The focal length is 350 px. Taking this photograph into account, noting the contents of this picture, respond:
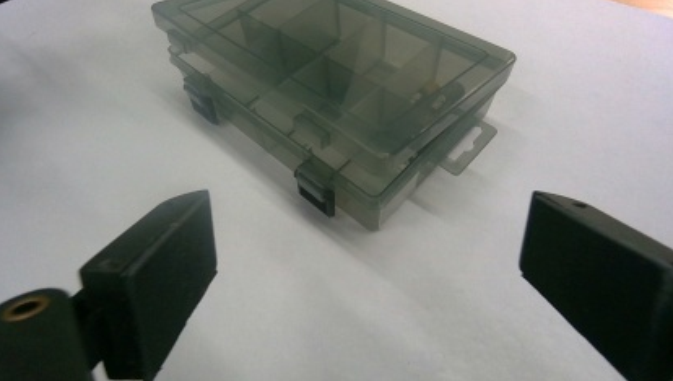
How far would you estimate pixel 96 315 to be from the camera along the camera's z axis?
0.06 metres

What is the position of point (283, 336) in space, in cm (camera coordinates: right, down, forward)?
(-2.7, 7.4, 18.0)

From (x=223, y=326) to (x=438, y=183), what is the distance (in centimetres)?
15.0

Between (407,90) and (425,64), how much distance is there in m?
0.02

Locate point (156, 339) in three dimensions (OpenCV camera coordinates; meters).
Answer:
(-0.035, 0.029, 0.068)

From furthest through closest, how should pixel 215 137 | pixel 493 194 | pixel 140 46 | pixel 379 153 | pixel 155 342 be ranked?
pixel 140 46 → pixel 215 137 → pixel 493 194 → pixel 379 153 → pixel 155 342

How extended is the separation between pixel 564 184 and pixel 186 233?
0.731 ft

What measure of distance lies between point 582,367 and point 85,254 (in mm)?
276

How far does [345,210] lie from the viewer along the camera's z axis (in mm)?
209

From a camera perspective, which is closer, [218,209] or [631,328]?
[631,328]

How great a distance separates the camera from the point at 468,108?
0.19m

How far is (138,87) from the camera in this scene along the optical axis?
0.970 ft

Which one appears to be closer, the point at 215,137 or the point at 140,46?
the point at 215,137

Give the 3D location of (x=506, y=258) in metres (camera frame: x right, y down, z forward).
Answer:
(0.094, 0.037, 0.195)

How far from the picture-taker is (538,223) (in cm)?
9.1

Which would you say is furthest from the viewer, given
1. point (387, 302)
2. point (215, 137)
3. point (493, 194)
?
point (215, 137)

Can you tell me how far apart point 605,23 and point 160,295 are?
38.3cm

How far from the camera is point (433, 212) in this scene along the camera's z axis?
213mm

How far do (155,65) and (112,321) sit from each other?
30.8cm

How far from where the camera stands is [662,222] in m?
0.20

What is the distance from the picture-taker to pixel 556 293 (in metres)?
0.09

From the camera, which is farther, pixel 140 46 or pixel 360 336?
pixel 140 46

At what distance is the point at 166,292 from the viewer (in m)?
0.07
